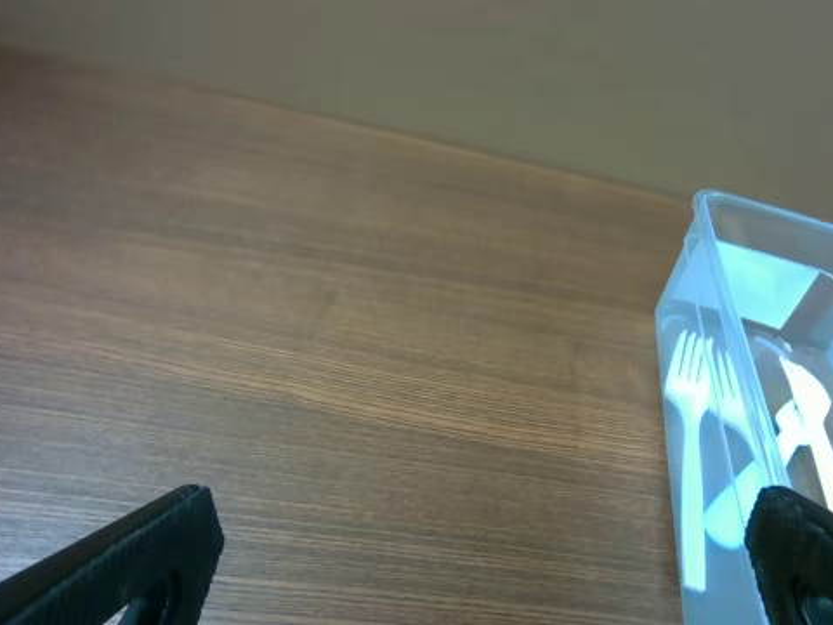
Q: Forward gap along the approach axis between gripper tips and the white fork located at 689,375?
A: Roughly 20.5 cm
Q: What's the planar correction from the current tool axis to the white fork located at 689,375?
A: Right by 11.6 cm; down by 10.3 cm
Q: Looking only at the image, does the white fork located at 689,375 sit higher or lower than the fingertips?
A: Higher
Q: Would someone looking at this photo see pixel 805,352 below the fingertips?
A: No
